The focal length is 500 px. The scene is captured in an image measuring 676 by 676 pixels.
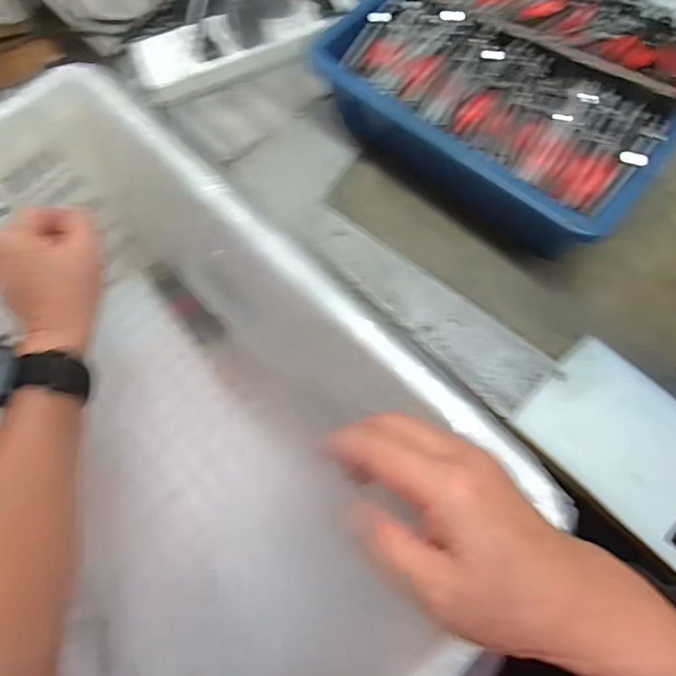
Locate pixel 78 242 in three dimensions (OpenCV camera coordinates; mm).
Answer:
(-178, -67, 341)

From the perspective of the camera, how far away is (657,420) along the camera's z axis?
1.144 feet

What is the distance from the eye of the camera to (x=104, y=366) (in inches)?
21.97

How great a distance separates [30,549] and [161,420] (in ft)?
0.85

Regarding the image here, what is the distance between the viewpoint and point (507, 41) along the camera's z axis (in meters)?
0.38

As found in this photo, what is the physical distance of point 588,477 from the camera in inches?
13.61

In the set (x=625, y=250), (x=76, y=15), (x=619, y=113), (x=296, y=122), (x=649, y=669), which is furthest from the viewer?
(x=76, y=15)

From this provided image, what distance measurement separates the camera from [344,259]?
415mm

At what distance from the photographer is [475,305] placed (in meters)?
0.40

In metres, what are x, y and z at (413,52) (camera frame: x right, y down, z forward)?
(0.066, -0.248, 0.402)

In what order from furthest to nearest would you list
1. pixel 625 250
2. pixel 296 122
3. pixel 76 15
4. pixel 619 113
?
pixel 76 15
pixel 296 122
pixel 625 250
pixel 619 113

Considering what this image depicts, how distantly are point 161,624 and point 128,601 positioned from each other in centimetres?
3.8

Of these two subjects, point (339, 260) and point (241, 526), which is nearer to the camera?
point (339, 260)

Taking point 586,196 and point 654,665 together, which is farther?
point 586,196

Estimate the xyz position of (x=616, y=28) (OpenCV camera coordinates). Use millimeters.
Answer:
(254, -282, 415)

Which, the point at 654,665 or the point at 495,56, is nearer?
the point at 654,665

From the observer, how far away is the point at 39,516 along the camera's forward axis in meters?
0.29

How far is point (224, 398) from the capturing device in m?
0.54

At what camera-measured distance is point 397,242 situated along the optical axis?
0.42 meters

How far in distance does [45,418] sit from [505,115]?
389 millimetres

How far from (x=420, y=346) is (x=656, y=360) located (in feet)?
0.58

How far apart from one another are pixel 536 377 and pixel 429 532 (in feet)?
0.68

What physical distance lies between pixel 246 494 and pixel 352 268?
0.25 metres
